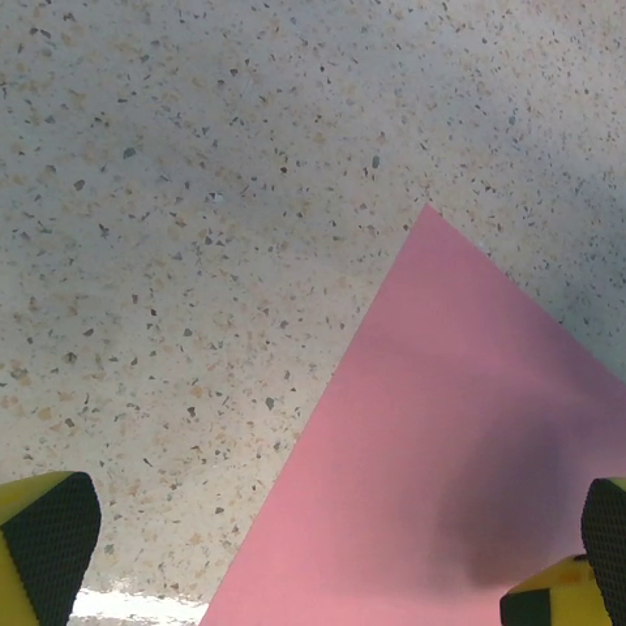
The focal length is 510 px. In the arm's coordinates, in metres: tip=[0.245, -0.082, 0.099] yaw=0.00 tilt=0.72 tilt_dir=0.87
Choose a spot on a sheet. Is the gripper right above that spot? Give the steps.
Sheet: at (463, 444)
Where the gripper would land: (208, 426)
Error right in the picture ≈ 0.113 m
Error up in the picture ≈ -0.016 m
Picture right, in the arm's axes = (cos(yaw), sin(yaw)) = (cos(0.00), sin(0.00)) = (1.000, 0.000)
Picture up, in the arm's axes = (-sin(yaw), cos(yaw)) = (0.000, 1.000)
Move = error right × picture right + error up × picture up = 0.113 × (1.000, 0.000) + (-0.016) × (0.000, 1.000) = (0.113, -0.016) m
Goal = tip + move = (0.245, -0.082) + (0.113, -0.016) = (0.358, -0.098) m
Length of the move = √(0.113² + (-0.016)²) = 0.114 m
Lined up (within 0.02 m)? 0.114 ≥ 0.02, so no
